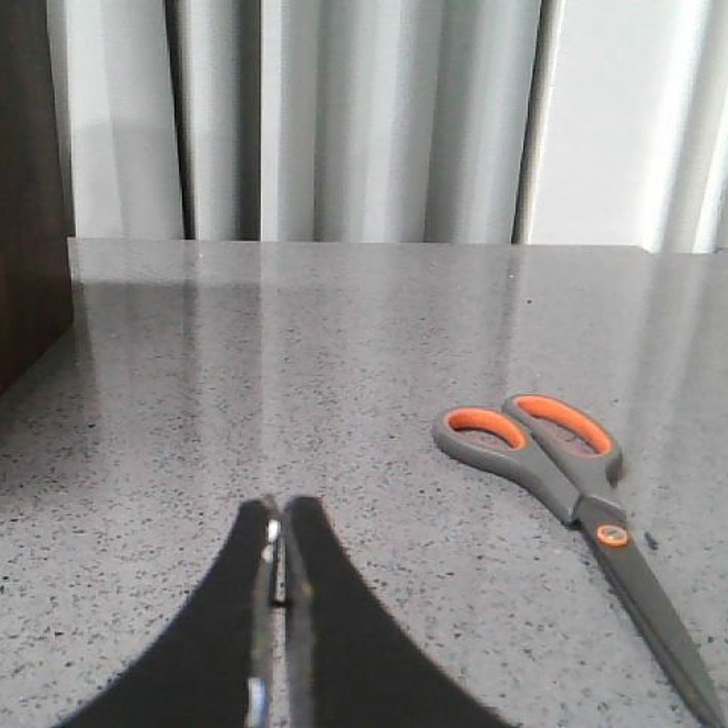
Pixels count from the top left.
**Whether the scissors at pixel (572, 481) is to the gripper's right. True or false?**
True.

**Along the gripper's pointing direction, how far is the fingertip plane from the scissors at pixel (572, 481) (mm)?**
Estimated 169 mm.

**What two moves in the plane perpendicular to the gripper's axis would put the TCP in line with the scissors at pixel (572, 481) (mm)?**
It's 121 mm to the right and 89 mm down in the gripper's frame.

